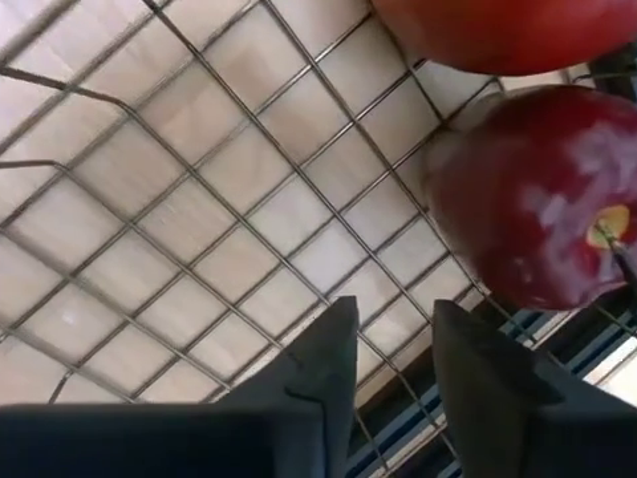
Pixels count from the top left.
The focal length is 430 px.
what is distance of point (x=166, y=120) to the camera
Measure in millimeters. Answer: Its depth is about 148 millimeters.
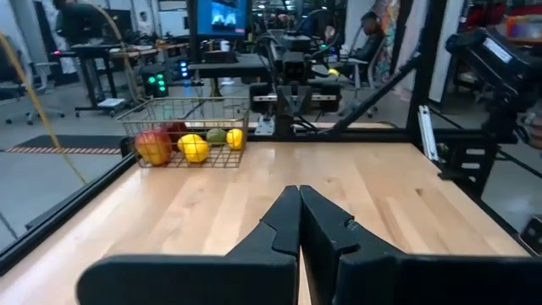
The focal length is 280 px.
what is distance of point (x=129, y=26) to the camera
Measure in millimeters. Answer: Its depth is about 4679 millimeters.
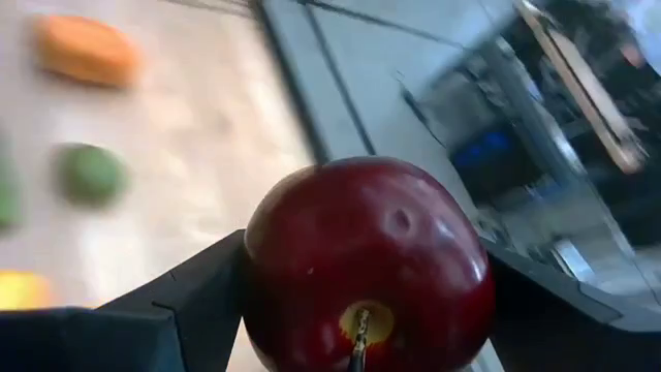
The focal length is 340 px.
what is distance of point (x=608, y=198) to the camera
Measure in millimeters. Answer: Its depth is about 2433 millimeters.
